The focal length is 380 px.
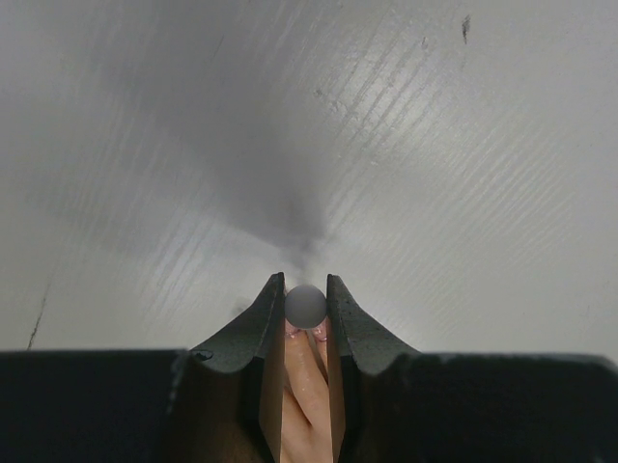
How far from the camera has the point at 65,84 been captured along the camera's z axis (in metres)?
0.114

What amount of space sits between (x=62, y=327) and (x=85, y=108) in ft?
0.364

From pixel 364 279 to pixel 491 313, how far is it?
3.00 inches

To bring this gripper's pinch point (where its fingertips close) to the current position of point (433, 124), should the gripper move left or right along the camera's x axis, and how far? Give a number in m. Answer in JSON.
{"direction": "right", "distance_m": 0.044}

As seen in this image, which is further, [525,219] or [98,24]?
[525,219]

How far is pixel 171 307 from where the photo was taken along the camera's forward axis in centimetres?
17.5

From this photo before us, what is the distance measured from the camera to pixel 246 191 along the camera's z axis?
142 mm

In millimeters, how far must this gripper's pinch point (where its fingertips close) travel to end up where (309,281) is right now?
23

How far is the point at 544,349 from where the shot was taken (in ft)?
0.724

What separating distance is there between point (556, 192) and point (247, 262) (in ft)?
0.432

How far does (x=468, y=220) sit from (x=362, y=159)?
0.184 ft

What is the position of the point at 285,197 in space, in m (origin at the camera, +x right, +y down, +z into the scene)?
(-0.010, -0.015, 0.145)

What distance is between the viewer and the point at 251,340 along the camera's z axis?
8.3 cm

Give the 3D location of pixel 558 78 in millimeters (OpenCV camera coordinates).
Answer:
(83, -53, 126)

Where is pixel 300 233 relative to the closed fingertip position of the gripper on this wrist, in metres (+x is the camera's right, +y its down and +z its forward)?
(-0.003, -0.019, 0.006)

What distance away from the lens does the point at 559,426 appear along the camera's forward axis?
3.0cm

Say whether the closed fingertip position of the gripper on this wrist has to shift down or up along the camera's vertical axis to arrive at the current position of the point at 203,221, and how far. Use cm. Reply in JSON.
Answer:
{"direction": "up", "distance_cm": 2.3}

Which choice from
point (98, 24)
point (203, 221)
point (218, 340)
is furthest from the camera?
point (203, 221)

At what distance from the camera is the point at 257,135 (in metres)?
0.129

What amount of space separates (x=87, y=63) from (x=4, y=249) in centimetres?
8.7

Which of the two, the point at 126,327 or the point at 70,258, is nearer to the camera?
the point at 70,258

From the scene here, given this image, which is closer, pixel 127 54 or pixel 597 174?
pixel 127 54

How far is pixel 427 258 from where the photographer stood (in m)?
0.170

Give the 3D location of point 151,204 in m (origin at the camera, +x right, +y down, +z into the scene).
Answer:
(-0.060, -0.013, 0.141)

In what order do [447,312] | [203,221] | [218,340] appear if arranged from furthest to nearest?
1. [447,312]
2. [203,221]
3. [218,340]

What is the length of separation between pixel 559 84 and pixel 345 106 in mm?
73

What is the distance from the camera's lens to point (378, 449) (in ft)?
0.154
